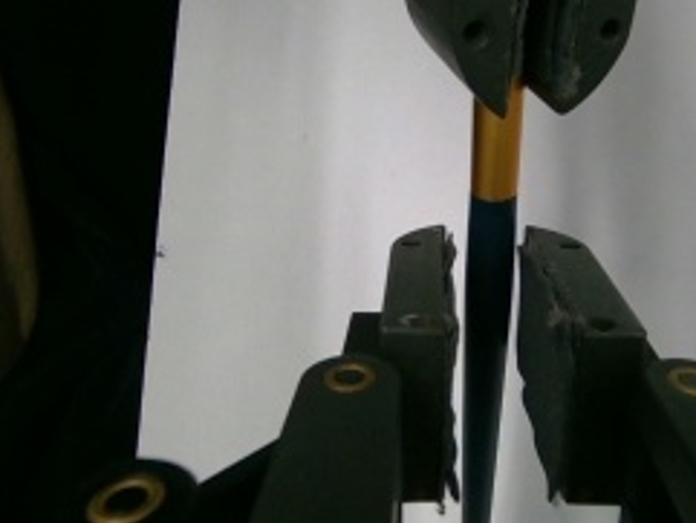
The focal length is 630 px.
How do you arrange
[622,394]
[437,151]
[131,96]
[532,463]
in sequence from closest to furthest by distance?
[622,394], [532,463], [437,151], [131,96]

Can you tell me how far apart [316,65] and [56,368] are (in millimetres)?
200

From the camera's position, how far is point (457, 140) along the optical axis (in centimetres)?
20.3

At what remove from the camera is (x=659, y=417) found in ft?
0.193

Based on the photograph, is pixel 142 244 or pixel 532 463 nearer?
pixel 532 463

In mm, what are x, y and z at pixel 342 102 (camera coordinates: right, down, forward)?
(-1, -53, 209)

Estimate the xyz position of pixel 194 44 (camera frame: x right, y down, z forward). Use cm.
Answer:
(-5.1, -7.4, 21.7)

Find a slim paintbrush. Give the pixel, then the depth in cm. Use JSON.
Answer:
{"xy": [489, 304], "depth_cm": 9.0}

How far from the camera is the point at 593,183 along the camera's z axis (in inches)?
7.75

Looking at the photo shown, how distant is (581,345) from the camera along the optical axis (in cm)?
6.7

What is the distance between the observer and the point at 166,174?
8.26 inches

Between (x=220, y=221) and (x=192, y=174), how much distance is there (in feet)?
0.061

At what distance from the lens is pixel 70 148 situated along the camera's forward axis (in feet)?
1.070

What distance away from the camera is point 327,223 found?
202 millimetres

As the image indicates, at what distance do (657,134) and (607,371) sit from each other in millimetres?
160

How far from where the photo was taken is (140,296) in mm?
322

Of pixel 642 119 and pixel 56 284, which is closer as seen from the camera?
pixel 642 119

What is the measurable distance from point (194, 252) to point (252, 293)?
2.3cm
